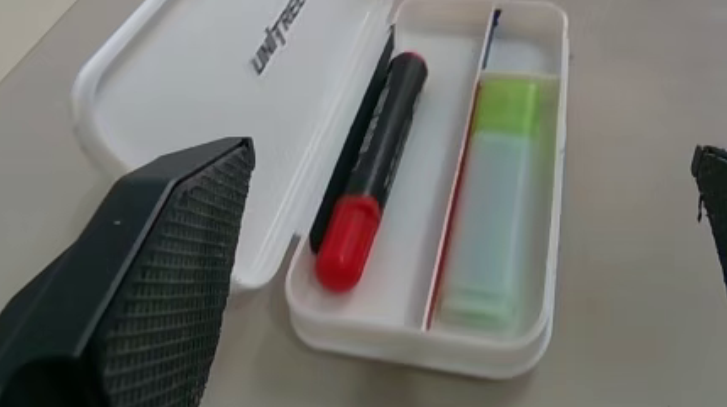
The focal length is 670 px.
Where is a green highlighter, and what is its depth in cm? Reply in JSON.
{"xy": [482, 296], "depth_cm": 22.8}
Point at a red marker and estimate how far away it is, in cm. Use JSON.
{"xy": [357, 213], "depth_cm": 24.3}
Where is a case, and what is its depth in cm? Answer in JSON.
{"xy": [259, 39], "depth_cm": 24.5}
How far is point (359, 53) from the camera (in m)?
0.299
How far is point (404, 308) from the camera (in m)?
0.226
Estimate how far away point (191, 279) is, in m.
0.076
